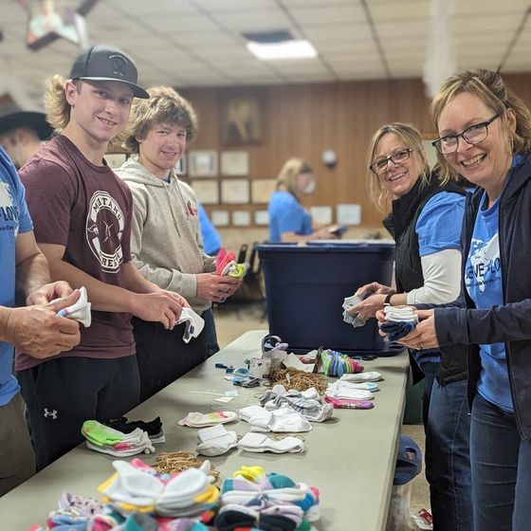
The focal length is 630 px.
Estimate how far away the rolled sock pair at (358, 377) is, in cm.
198.9
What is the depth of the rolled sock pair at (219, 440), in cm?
141.7
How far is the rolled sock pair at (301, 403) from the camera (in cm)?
168.0
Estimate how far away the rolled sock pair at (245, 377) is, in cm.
198.3
